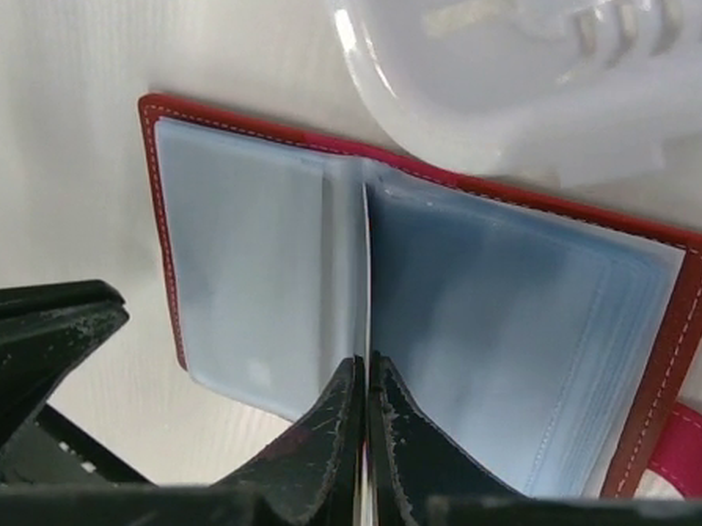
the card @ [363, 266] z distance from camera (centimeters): 16
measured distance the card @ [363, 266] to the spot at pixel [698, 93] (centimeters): 10
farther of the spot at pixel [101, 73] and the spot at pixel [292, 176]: spot at pixel [101, 73]
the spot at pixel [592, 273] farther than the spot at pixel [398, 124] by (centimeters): 3
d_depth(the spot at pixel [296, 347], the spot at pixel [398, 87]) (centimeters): 9
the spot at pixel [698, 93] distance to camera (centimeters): 8
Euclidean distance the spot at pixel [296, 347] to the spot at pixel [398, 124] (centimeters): 11
